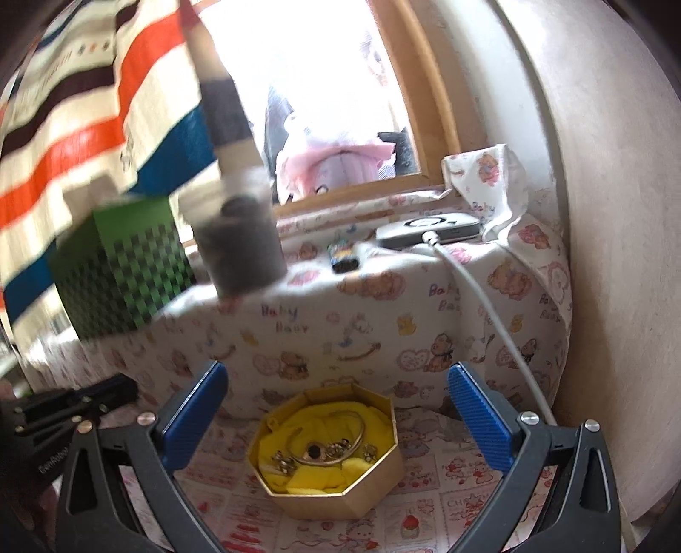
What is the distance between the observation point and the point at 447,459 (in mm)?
171

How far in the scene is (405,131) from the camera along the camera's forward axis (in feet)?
1.04

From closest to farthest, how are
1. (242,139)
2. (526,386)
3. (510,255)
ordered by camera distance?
(510,255)
(242,139)
(526,386)

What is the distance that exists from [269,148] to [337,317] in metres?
0.53

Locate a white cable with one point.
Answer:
(496, 319)

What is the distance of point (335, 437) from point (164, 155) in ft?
1.14

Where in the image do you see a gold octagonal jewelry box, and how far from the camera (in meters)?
(374, 473), 0.133 meters

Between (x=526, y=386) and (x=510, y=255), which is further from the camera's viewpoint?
(x=526, y=386)

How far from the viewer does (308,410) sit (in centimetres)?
22.8

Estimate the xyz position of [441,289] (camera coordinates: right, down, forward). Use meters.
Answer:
(0.079, 0.002, 0.191)

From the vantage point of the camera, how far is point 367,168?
1.216 ft

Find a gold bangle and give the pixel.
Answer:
[333, 458]

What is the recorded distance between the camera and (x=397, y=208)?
281mm

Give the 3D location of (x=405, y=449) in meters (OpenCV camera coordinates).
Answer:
(0.058, 0.142, 0.192)

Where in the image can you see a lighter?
(342, 257)

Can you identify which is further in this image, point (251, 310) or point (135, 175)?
point (135, 175)

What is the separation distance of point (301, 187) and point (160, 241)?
0.22m

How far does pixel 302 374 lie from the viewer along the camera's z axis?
0.765 ft

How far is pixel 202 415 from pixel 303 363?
0.15m

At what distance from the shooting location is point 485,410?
0.07 meters

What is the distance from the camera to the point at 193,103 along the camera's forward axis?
17.2 cm
